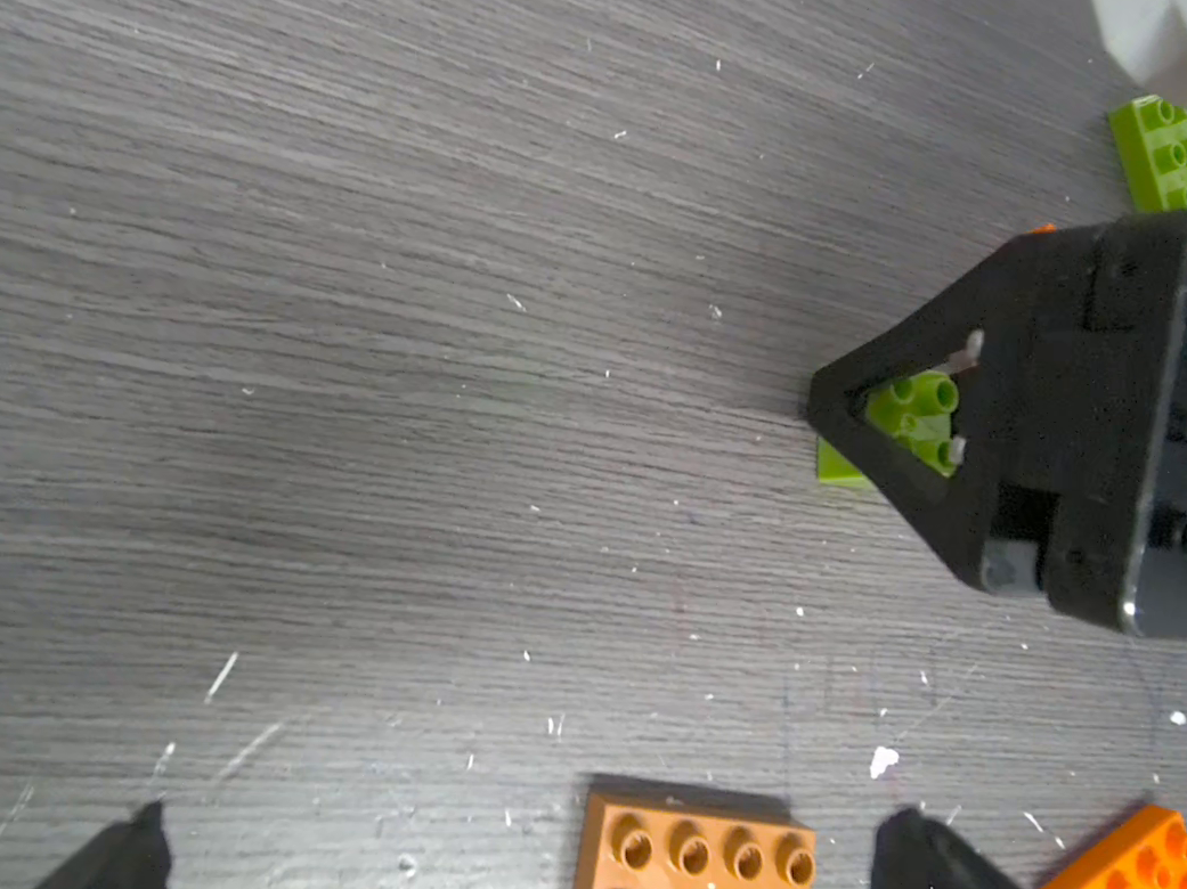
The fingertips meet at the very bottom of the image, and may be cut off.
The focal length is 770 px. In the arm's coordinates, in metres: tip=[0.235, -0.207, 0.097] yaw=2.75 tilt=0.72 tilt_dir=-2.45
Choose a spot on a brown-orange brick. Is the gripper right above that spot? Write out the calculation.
Brown-orange brick: pixel (693, 886)
Where the gripper would land: (362, 733)
Gap right in the image: about 0.081 m
Gap up in the image: about -0.038 m
Image right, in the arm's axes = (cos(yaw), sin(yaw)) = (cos(2.75), sin(2.75)) = (-0.924, 0.382)
Image up, in the arm's axes = (-sin(yaw), cos(yaw)) = (-0.382, -0.924)
Move = gap right * image right + gap up * image up = 0.081 * (-0.924, 0.382) + (-0.038) * (-0.382, -0.924) = (-0.060, 0.066) m
Target = tip + move = (0.235, -0.207) + (-0.060, 0.066) = (0.175, -0.141) m
Distance to move = sqrt((-0.060)^2 + 0.066^2) = 0.089 m
Lined up (within 0.02 m)? 0.089 >= 0.02, so no
